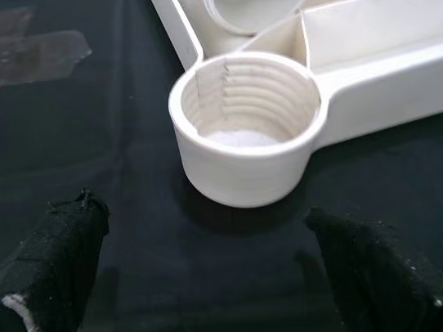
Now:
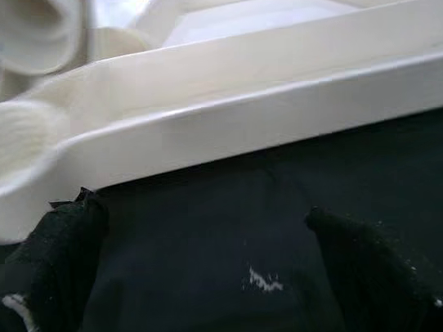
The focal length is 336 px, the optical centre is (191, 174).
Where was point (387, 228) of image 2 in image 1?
on the gripper
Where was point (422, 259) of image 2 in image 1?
on the gripper
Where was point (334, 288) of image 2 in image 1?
on the gripper
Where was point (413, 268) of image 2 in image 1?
on the gripper
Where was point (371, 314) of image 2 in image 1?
on the gripper
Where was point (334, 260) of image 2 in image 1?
on the gripper
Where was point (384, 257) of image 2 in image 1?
on the gripper
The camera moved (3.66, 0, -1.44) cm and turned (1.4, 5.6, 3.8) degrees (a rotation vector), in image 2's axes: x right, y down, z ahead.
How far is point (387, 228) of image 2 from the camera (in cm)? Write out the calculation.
In image 1: it moves with the camera, so can't triangulate
Depth ~ 7.7 cm
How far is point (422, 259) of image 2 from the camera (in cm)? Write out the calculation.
In image 1: it moves with the camera, so can't triangulate
Depth ~ 6.7 cm
